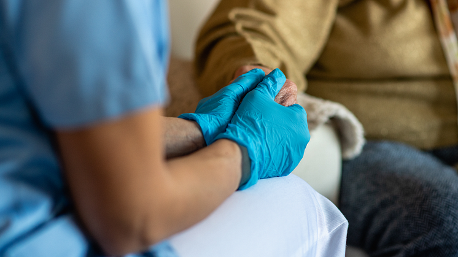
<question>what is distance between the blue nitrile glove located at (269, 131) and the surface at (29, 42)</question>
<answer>Approximately 26.6 cm.</answer>
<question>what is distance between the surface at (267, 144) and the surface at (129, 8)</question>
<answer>Approximately 22.6 cm.</answer>
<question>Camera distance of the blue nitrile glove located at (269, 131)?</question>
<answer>Approximately 47.9 cm.</answer>
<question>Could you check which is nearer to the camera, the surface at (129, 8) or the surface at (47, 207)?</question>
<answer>The surface at (129, 8).</answer>
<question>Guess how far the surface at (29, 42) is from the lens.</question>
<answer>Approximately 31.5 cm.</answer>
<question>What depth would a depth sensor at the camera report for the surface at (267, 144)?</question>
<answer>Approximately 47.1 cm.</answer>
